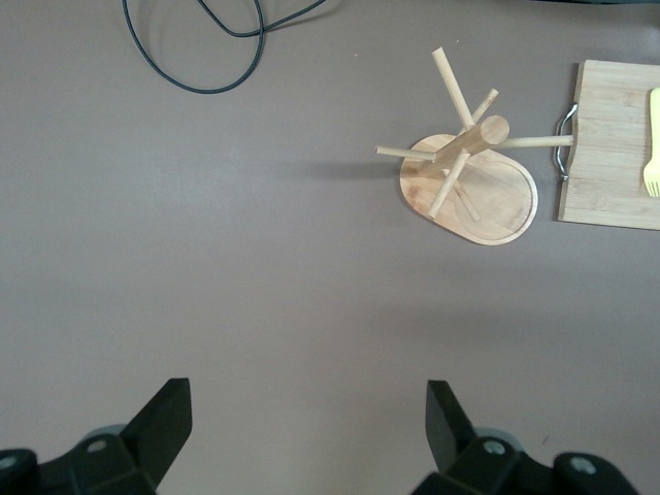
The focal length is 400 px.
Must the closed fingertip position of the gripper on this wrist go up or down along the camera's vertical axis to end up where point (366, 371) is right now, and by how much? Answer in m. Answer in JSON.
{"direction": "down", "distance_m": 0.131}

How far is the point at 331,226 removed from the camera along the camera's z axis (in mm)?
627

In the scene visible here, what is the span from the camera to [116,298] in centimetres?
64.1

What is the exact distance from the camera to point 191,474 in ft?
2.176

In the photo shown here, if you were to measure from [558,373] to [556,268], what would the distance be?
0.172 metres

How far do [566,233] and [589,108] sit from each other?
0.616 ft

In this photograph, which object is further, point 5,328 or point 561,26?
point 5,328

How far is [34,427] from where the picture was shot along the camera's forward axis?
66.0 cm

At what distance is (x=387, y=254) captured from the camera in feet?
2.065

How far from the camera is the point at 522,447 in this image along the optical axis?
2.140ft

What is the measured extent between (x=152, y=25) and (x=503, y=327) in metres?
0.721

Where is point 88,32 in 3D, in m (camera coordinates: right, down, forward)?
(-0.375, -0.336, 0.607)

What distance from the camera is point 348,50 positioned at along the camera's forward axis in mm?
604

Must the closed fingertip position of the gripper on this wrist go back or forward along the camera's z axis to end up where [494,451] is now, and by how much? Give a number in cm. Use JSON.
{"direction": "back", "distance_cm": 6.1}

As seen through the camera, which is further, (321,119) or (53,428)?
(53,428)

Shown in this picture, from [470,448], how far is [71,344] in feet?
2.358

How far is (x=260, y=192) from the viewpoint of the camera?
24.57 inches

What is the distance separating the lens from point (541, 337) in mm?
637

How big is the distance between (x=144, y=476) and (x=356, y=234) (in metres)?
0.552

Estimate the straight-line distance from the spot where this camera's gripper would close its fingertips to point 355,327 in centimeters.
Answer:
48.1

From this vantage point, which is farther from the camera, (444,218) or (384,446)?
(384,446)

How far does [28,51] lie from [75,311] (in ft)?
1.347

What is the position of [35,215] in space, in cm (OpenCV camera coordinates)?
(-47.4, -5.9, 63.1)

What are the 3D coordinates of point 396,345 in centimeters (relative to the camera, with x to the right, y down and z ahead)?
(10.1, 15.1, 64.1)

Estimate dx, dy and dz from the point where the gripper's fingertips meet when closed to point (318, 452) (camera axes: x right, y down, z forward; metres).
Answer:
(-0.015, 0.269, 0.493)
